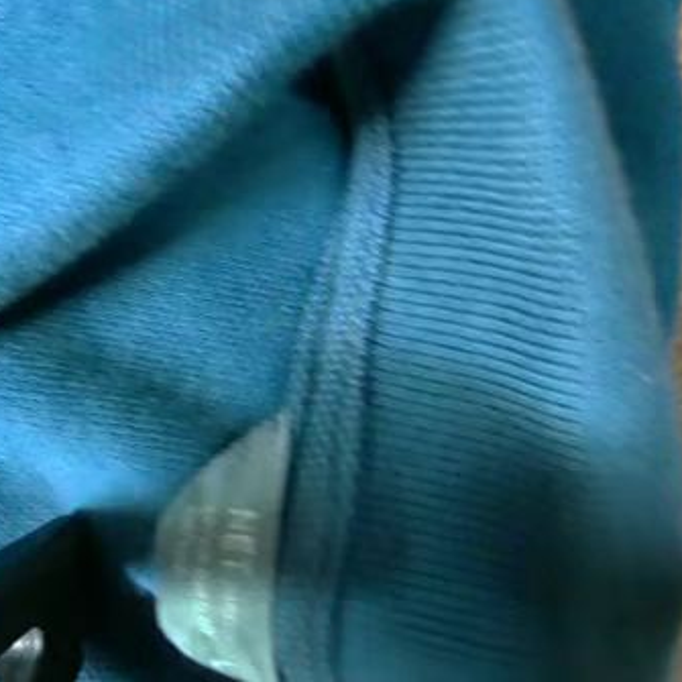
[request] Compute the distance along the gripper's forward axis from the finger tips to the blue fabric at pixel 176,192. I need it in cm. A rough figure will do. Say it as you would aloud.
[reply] three centimetres
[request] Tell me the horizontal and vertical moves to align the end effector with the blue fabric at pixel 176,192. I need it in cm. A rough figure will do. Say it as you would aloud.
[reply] left by three centimetres / up by four centimetres
